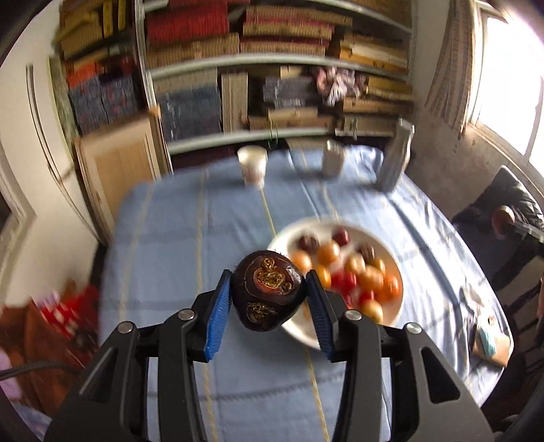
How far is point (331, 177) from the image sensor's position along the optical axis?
0.574 metres

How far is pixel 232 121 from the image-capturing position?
122.5 centimetres

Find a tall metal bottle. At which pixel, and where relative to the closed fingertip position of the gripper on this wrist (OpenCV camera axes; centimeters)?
(394,156), offset (33.5, -21.5, 33.4)

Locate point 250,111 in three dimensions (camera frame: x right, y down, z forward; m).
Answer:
(-0.128, -0.776, 1.289)

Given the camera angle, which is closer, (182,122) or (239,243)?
(239,243)

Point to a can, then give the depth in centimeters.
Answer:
[332, 157], 52.6 centimeters

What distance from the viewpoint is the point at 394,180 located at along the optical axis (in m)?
0.508

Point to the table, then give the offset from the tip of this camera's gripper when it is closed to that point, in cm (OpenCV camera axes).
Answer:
(169, 238), offset (-21.7, -0.5, 29.1)

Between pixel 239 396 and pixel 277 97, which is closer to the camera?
pixel 239 396

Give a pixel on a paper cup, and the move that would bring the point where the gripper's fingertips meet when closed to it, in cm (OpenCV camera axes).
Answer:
(252,167), offset (-3.9, -17.3, 36.1)

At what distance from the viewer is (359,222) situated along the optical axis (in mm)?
458

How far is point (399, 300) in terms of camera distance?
29.1 cm

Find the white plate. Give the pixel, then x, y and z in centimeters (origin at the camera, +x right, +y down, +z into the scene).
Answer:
(397, 299), at (22.2, 13.0, 29.4)

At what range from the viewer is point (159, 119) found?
3.251 feet

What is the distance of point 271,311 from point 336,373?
0.252 m

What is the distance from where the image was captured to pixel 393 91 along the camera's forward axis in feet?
3.683

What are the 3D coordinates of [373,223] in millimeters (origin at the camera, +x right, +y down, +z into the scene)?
(251, -2, 456)

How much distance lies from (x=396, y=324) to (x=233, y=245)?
1.151 ft

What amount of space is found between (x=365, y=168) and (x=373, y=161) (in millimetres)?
59

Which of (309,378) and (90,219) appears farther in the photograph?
(90,219)

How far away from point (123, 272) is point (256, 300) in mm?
385

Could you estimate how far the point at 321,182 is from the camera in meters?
0.561
